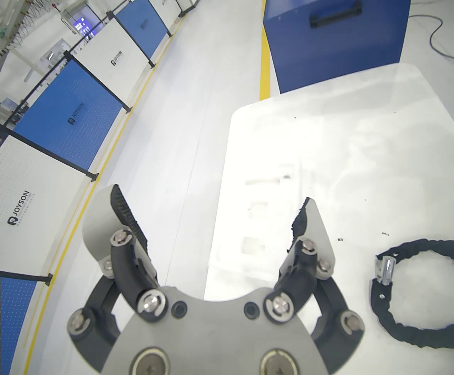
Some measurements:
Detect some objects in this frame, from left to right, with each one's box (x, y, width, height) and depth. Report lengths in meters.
blue barrier panel: [15, 60, 107, 109], 2.333 m
white barrier panel: [76, 19, 72, 86], 2.935 m
blue barrier panel: [116, 0, 51, 58], 3.447 m
white barrier panel: [149, 0, 32, 29], 4.157 m
blue metal cabinet: [263, 0, 147, 93], 0.518 m

